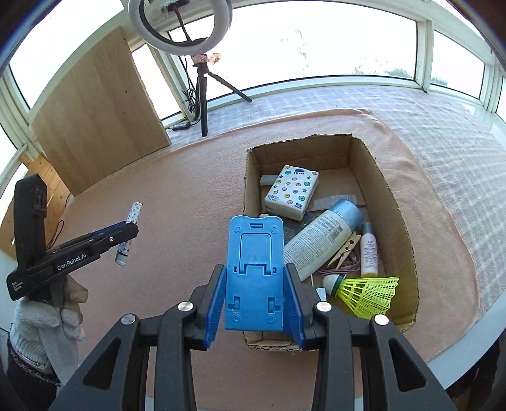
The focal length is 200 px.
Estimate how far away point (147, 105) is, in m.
0.391
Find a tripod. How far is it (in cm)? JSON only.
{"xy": [202, 69], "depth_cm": 36.5}
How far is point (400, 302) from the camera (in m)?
0.151
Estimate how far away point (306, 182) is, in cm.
25.2
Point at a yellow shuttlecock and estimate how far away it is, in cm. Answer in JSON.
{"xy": [367, 297], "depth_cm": 14.7}
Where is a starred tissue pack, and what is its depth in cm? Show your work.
Pixel: (288, 197)
Edge pixels: (273, 183), (310, 200)
Apparent size = √((310 − 273)² + (200 − 183)²) = 41 px
Physical size ≈ 5.5 cm
Distance = focal length × physical size / apparent size = 200 × 5.5 / 41 = 26.8 cm
